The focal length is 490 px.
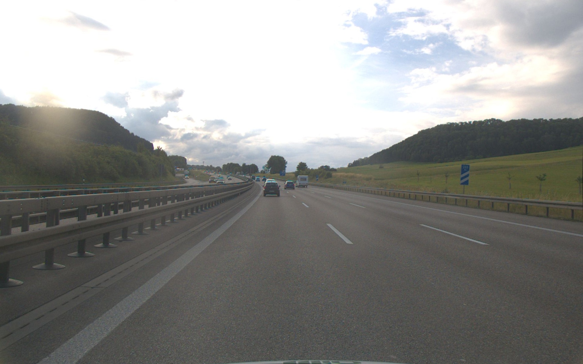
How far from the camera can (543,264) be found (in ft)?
31.6

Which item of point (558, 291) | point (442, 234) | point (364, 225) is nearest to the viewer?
point (558, 291)

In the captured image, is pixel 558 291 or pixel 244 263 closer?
pixel 558 291

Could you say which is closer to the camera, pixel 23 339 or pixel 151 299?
pixel 23 339

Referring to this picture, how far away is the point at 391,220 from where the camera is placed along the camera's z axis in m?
21.4

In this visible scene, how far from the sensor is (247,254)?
10.8m

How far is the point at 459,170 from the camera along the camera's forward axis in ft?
121

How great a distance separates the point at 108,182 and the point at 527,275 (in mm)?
76699

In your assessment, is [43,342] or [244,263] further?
[244,263]

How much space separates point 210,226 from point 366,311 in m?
12.3

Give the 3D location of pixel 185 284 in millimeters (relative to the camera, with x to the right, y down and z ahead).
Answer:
(-1704, 1545, 7515)

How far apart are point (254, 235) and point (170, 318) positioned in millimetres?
9094

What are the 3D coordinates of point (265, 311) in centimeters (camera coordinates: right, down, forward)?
(-38, 155, 605)

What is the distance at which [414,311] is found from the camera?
605 centimetres

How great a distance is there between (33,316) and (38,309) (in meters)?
0.34

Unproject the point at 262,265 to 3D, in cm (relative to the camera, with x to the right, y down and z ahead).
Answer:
(-64, 157, 930)

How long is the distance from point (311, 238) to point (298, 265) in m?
4.61

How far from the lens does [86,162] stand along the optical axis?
6840 cm

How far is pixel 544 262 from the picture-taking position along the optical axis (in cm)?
995

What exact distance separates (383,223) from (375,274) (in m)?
11.2

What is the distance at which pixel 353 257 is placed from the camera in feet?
34.4

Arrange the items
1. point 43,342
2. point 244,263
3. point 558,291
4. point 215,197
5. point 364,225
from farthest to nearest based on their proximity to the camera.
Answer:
1. point 215,197
2. point 364,225
3. point 244,263
4. point 558,291
5. point 43,342

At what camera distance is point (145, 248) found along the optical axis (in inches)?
442
